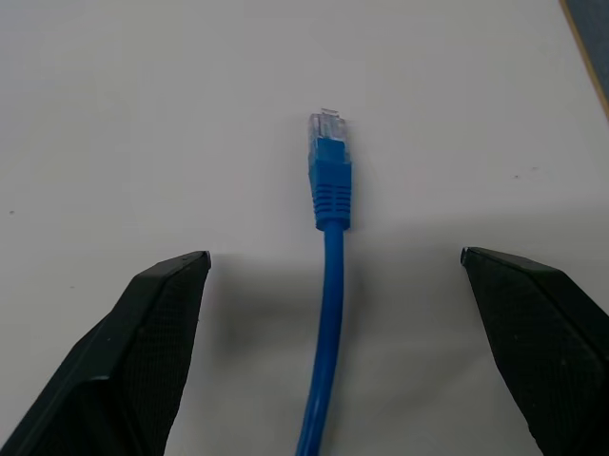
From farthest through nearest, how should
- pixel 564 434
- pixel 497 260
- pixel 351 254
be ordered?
pixel 351 254 → pixel 497 260 → pixel 564 434

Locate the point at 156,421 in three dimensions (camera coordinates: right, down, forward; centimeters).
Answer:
(-2.6, 3.4, 6.7)

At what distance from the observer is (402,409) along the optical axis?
9.6cm

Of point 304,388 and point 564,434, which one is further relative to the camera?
point 304,388

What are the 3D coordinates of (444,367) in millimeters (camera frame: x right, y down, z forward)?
(38, 36, 99)

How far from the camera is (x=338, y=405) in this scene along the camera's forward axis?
0.10m

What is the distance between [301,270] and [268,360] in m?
0.03

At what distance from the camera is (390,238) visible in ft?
0.38

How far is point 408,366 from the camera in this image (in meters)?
0.10

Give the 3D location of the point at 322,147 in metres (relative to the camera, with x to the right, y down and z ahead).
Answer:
(0.006, -0.026, 0.115)

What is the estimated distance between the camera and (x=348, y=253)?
11.4 cm

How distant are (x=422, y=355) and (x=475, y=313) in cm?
1.9

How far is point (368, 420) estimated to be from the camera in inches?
3.78

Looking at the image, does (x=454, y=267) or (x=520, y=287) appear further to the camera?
(x=454, y=267)

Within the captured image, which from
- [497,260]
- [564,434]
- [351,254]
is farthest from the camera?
[351,254]

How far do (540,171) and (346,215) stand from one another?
72mm

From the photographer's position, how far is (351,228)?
0.12 metres

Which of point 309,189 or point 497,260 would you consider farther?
point 309,189

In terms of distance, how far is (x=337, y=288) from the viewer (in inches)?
3.99

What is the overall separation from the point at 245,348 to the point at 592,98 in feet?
0.50

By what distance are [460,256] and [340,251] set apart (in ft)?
0.12

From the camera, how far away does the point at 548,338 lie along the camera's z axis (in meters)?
0.07
